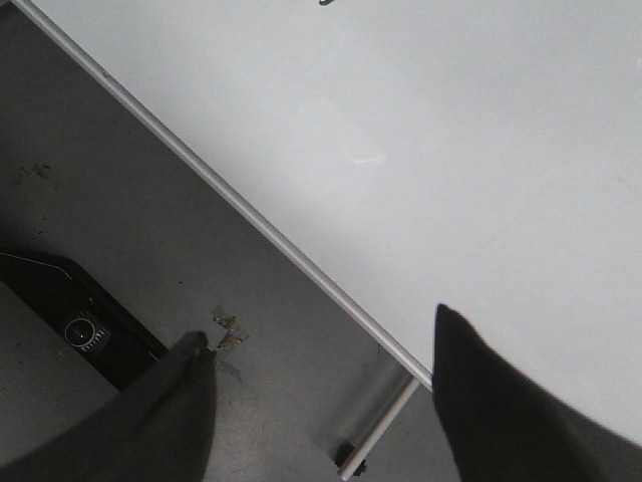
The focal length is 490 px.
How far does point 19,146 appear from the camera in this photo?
101.5 centimetres

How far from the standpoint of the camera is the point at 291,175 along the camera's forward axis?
0.428 metres

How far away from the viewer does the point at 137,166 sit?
3.484 feet

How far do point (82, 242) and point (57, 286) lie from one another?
0.479 ft

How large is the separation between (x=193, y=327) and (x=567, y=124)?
88.0 cm

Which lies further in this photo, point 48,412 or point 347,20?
point 48,412

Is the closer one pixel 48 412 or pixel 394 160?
pixel 394 160

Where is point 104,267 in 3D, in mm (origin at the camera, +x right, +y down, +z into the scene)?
(-448, 76, 1008)

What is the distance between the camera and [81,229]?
101.2 cm

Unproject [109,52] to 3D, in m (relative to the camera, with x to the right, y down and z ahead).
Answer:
(-0.196, -0.162, 0.453)

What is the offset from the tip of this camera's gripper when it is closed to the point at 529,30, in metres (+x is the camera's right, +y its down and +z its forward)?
(0.117, -0.146, 0.168)

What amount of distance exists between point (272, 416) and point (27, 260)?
21.90 inches

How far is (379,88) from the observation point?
13.75 inches

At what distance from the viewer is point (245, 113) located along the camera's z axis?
0.418m

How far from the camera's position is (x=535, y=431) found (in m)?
0.071

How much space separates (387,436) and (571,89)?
930 mm

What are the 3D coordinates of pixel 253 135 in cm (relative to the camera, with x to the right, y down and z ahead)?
(-6.2, -8.2, 42.6)

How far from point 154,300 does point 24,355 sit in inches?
12.94

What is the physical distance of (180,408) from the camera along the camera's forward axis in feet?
0.295

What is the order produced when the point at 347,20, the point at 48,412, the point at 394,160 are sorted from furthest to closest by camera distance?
the point at 48,412
the point at 394,160
the point at 347,20

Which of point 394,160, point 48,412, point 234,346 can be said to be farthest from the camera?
point 234,346

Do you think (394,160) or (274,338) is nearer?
(394,160)

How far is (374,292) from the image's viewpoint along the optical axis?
0.450 metres

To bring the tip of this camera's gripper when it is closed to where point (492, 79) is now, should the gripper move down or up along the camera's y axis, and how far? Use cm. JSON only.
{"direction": "up", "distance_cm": 12.6}

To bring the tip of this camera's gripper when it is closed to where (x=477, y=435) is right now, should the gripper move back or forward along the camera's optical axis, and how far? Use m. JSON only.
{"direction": "back", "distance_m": 0.027}

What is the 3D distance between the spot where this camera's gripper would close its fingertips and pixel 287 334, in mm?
972

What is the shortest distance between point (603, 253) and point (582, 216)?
1.23 inches
